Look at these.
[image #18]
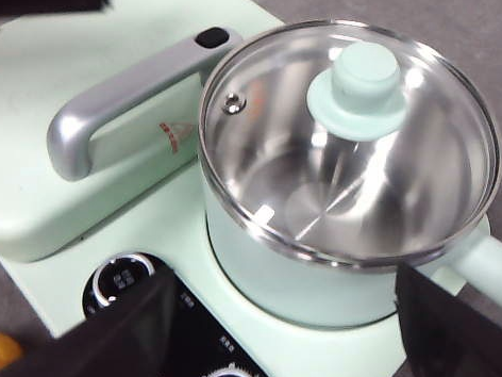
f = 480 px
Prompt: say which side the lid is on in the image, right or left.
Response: Right.

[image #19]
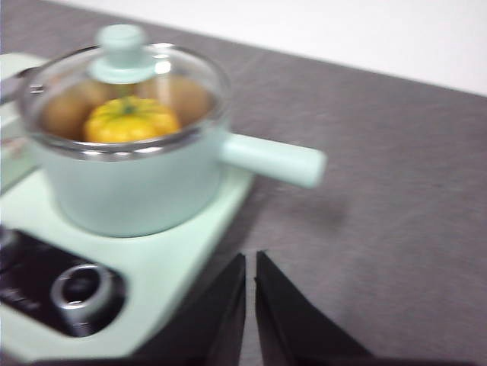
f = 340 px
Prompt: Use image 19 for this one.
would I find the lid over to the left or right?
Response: Left.

